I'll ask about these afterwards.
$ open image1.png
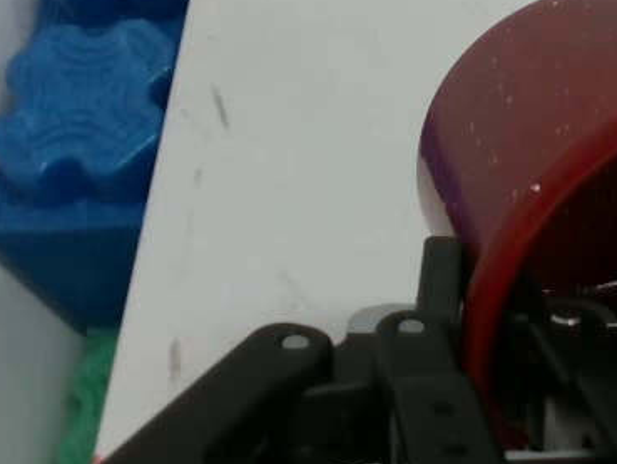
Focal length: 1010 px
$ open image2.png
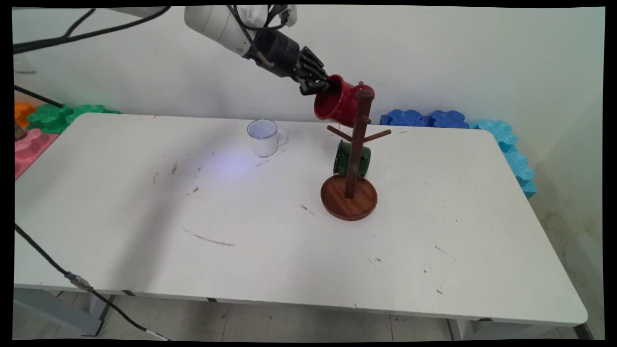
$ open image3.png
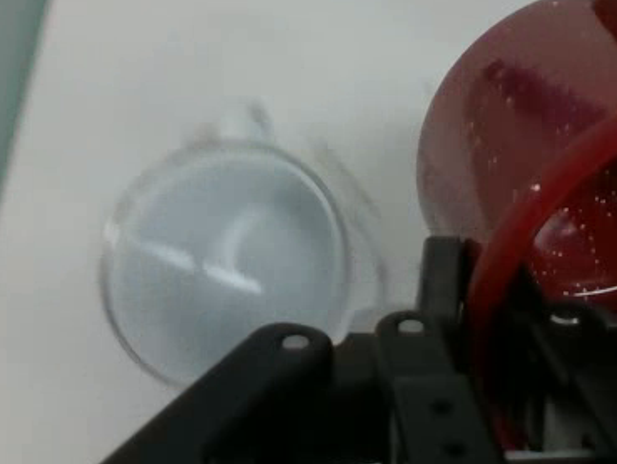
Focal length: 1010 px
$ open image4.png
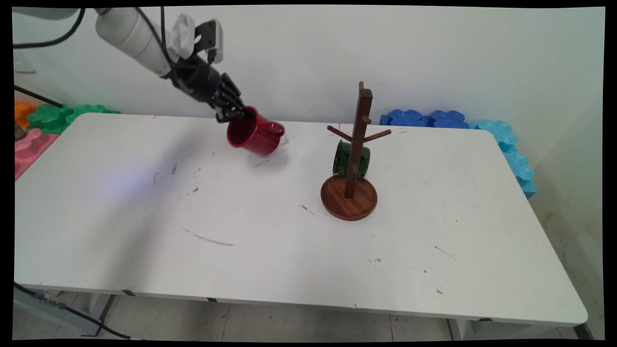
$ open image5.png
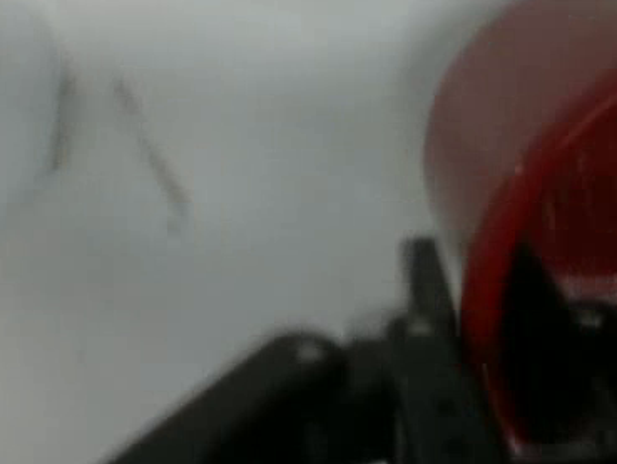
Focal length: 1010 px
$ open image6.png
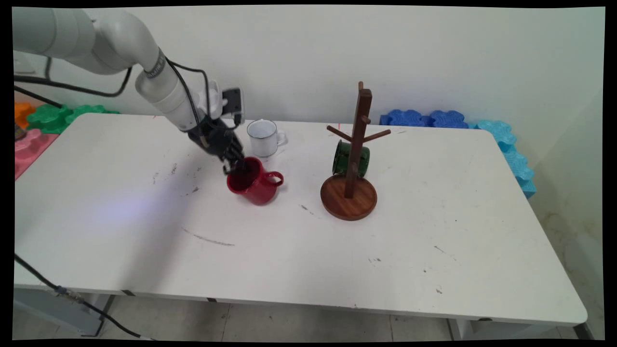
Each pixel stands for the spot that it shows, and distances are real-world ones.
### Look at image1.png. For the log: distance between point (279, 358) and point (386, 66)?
17.1 inches.

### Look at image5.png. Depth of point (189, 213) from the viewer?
10.5 inches.

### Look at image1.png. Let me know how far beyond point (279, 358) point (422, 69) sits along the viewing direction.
16.1 inches.

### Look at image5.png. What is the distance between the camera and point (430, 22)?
10.1 inches.

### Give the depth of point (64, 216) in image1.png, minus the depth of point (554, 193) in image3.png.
18.9 inches.

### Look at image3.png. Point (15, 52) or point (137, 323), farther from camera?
Point (15, 52).

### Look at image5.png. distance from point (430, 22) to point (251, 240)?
2.9 inches.

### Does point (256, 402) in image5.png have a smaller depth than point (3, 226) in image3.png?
Yes.

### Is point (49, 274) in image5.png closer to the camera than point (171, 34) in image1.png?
Yes.

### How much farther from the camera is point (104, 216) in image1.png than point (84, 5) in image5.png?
14.2 inches.

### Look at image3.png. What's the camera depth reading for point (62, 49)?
17.6 inches.

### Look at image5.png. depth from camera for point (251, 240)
10.4 inches.

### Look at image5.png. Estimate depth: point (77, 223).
10.6 inches.

